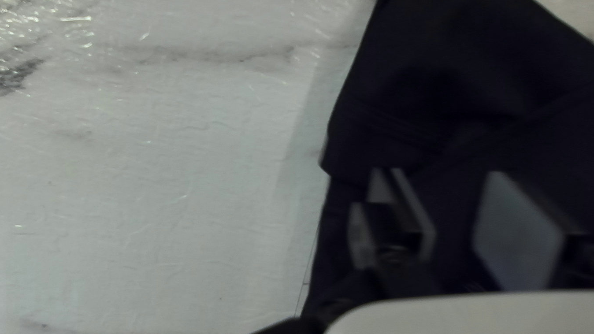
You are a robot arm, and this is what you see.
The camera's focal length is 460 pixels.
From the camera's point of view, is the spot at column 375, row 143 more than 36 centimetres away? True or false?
False
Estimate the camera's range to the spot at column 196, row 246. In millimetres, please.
232 millimetres
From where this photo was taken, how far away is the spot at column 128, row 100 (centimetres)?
21.2 centimetres
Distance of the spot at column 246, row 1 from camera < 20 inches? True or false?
True
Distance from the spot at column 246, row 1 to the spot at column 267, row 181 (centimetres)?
8.4 centimetres
